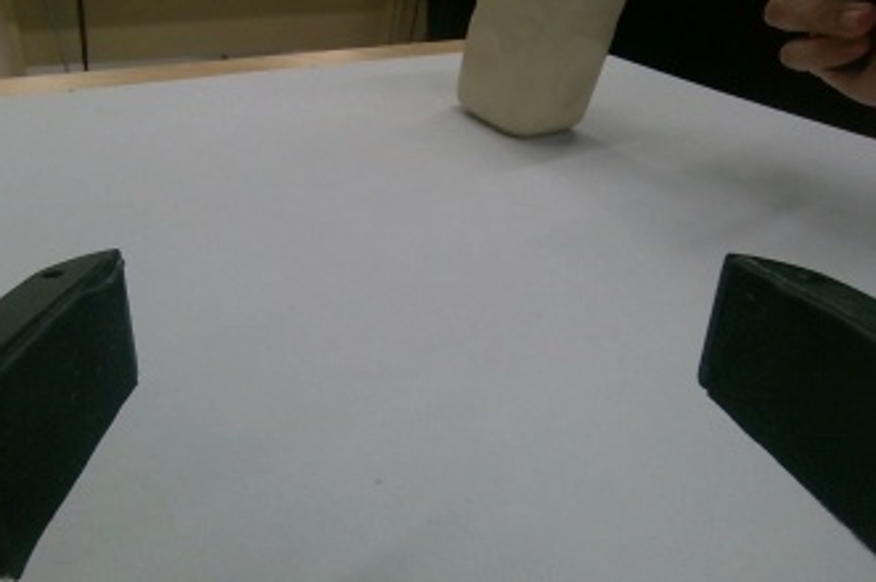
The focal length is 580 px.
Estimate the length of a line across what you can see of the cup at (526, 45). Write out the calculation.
True size ≈ 9.5 cm
Edges: (470, 32), (601, 63)
Apparent size = √((601 - 470)² + (63 - 32)²) = 135 px
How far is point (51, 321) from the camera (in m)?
0.070
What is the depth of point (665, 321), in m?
0.258
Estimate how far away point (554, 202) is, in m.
0.342
